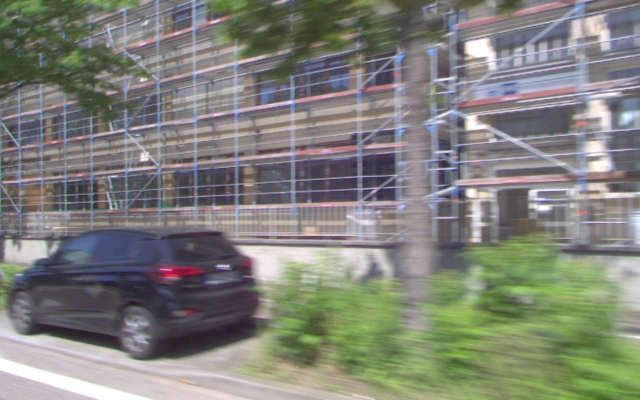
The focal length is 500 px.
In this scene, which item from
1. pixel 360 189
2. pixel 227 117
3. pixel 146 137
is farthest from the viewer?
pixel 146 137

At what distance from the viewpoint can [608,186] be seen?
1225 centimetres

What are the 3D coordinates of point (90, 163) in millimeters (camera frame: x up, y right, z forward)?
(2083, -13745, 30675)

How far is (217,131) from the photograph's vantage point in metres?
24.6

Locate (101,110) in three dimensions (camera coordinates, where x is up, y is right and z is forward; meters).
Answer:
(2.09, -5.31, 12.47)

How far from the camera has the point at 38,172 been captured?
34.7 m

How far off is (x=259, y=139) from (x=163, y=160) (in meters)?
6.63

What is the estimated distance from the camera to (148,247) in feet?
19.5

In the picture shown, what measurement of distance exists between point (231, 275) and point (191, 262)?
0.56 m

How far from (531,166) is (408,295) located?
32.8 feet

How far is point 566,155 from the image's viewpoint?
12645 millimetres

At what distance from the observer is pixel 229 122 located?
77.6 feet

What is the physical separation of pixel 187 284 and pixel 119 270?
88cm

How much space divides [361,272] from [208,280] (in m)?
4.10

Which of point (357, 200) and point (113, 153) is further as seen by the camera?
point (113, 153)

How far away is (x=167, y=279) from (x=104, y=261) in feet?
3.84

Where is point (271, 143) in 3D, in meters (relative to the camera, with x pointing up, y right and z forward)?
(2.47, -2.17, 22.67)

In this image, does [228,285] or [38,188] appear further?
[38,188]

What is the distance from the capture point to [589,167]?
12.3 m

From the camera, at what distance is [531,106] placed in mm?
12659

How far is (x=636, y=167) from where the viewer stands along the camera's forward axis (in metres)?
11.9

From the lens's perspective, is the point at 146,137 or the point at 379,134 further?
the point at 146,137

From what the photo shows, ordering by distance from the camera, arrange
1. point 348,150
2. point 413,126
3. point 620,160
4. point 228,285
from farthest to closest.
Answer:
point 348,150 → point 620,160 → point 228,285 → point 413,126
